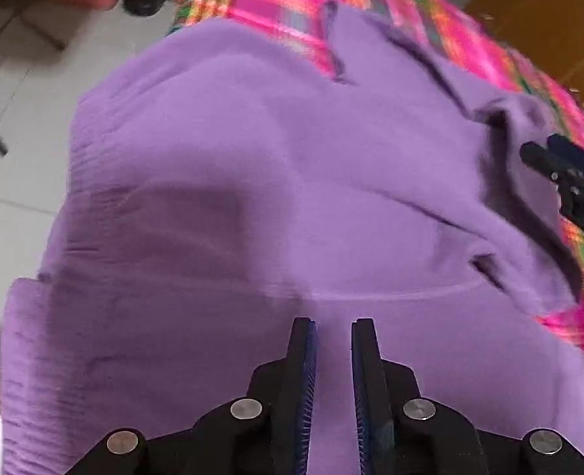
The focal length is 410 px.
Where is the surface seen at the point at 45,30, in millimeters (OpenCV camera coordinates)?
(-807, -638, 992)

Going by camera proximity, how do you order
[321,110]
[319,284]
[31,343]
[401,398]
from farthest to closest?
[321,110] > [319,284] > [31,343] > [401,398]

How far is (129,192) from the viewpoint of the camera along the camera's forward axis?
0.179 meters

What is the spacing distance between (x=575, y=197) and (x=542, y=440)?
189 millimetres

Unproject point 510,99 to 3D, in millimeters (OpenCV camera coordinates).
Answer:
(203, -130, 325)

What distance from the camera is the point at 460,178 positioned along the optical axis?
0.300 metres

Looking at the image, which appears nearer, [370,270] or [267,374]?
[267,374]

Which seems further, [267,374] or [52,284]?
[52,284]

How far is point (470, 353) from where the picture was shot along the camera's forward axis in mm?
233

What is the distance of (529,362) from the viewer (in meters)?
0.251

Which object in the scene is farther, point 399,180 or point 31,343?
point 399,180

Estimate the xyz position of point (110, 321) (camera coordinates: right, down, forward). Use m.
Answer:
(-0.077, 0.035, 0.156)

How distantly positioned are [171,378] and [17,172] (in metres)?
0.939

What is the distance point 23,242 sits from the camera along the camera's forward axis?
30.60 inches

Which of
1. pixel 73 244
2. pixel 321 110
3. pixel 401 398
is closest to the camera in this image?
pixel 401 398

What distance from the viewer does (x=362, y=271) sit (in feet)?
0.728

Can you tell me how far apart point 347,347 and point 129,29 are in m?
1.318

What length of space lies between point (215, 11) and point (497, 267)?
0.281 meters

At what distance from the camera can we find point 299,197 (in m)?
0.214

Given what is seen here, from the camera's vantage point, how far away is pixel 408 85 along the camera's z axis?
1.083ft

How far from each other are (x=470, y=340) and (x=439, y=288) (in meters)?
0.042

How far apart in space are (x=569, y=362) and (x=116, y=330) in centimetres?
33.0

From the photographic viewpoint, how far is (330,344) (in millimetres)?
195
